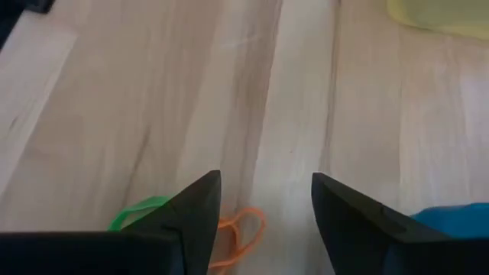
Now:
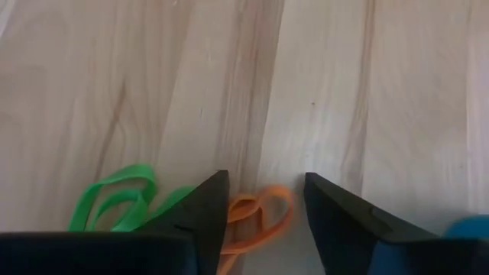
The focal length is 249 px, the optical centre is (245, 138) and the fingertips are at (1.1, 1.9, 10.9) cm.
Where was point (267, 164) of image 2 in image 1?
[256, 195]
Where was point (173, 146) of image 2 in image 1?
[185, 181]
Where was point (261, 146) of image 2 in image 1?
[252, 181]
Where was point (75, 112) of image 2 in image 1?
[107, 153]
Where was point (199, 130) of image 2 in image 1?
[206, 168]
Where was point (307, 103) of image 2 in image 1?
[287, 151]
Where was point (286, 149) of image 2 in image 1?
[270, 184]
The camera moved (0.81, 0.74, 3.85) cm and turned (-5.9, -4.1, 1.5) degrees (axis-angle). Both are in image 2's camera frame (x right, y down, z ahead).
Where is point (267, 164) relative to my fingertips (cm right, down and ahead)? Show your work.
In image 1: (256, 195)
Lens distortion: small
Corrected for the turn = (256, 195) rotated by (5.9, 4.1, -1.5) degrees = (275, 168)
Parallax in x = 275 − 267 = 8 px, too small to triangulate
Estimated depth ≈ 11.2 cm
Right of the camera = (x − centre x) × depth / focal length = (267 − 245) × 11.2 / 249 = 1.0 cm
Down from the camera = (y − centre y) × depth / focal length = (164 − 138) × 11.2 / 249 = 1.2 cm
From the fingertips = (right, down, depth) − fingertips = (1.0, 1.2, 11.2) − (1.1, 1.9, 10.9) = (-0.1, -0.7, 0.3) cm
Is that point where the fingertips would close? maybe
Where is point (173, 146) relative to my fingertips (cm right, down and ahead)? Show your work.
In image 1: (185, 181)
Lens distortion: small
Corrected for the turn = (185, 181) rotated by (5.9, 4.1, -1.5) degrees = (205, 156)
Parallax in x = 205 − 173 = 32 px
Pixels from centre = 205 − 245 = -40 px
Depth = (focal length × move right − pixels from centre × move ahead) / parallax = (249 × 0.81 − (-40) × 3.85) / 32 = (201.69 − (-154)) / 32 = 355.69 / 32 = 11.1 cm
Right of the camera = (x − centre x) × depth / focal length = (173 − 245) × 11.1 / 249 = -3.2 cm
Down from the camera = (y − centre y) × depth / focal length = (146 − 138) × 11.1 / 249 = 0.4 cm
From the fingertips = (right, down, depth) − fingertips = (-3.2, 0.4, 11.1) − (1.1, 1.9, 10.9) = (-4.3, -1.5, 0.2) cm
Is that point where the fingertips would close? maybe
